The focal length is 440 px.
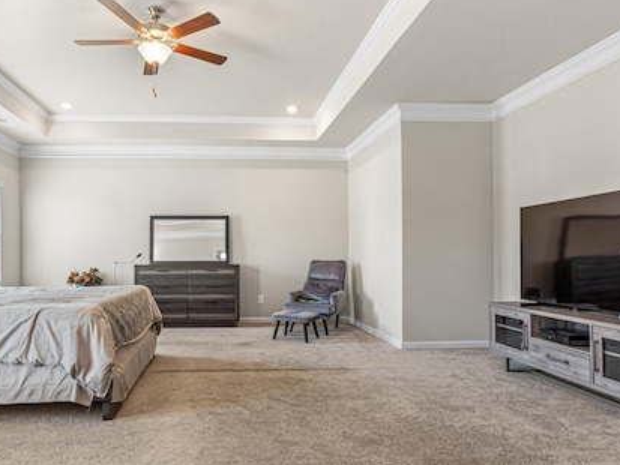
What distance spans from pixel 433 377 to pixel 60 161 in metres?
5.77

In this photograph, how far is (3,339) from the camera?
232 centimetres

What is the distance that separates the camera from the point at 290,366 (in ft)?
12.8

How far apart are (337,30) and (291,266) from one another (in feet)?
12.0

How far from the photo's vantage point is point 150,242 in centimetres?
642

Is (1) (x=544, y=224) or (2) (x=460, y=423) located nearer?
(2) (x=460, y=423)

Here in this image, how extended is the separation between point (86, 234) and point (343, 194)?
3.96 m

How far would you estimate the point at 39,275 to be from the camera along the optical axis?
603cm

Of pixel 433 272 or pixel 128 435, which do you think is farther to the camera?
pixel 433 272

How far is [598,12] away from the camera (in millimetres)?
3384

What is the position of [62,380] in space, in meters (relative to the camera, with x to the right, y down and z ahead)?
(-1.48, 0.88, 2.40)

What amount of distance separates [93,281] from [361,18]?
4.71 metres

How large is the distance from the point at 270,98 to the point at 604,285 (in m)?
3.83

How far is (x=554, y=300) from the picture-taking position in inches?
149

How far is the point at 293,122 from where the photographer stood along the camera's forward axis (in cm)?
639

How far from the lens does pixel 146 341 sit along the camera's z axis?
11.9 feet

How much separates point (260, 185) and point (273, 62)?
2535 millimetres

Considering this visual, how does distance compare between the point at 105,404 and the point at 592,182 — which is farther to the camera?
the point at 592,182

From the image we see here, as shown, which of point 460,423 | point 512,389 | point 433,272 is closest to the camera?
point 460,423

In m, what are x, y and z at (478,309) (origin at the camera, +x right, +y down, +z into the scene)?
(1.76, 0.84, 5.01)

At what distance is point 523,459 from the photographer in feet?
7.30

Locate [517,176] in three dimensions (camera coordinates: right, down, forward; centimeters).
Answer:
(201, -54, 481)

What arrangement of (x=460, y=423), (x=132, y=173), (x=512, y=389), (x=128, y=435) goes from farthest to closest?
(x=132, y=173) → (x=512, y=389) → (x=460, y=423) → (x=128, y=435)
